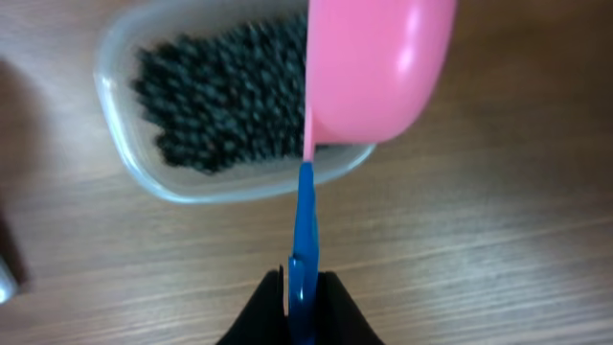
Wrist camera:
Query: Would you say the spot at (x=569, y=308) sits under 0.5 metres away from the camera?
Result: yes
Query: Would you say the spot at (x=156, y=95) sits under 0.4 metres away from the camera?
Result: yes
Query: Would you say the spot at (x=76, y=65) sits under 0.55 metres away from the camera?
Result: yes
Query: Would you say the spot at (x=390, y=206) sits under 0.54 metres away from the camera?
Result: yes
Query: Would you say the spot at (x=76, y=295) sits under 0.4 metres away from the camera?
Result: yes
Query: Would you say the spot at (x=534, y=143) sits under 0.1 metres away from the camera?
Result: no
